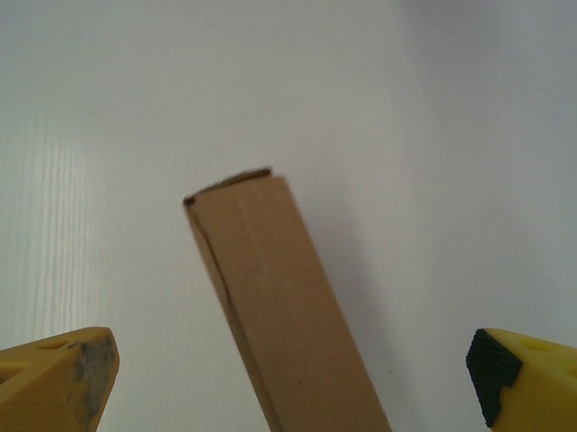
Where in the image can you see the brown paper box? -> (281, 297)
